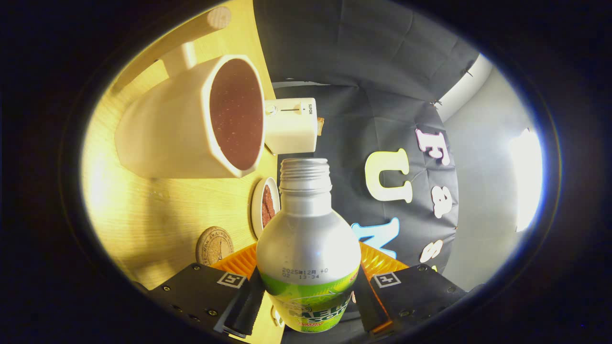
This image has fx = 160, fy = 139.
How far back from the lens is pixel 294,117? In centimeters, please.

The depth is 35.6 cm.

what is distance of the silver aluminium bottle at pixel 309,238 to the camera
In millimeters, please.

I'd estimate 75 mm.

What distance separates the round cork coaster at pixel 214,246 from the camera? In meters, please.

Looks like 0.169 m.

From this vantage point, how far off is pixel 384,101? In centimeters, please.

It's 82.9 cm away.

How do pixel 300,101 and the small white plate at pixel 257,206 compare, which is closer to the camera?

That would be the small white plate at pixel 257,206.

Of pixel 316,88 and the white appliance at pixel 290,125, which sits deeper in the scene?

Pixel 316,88 is further away.

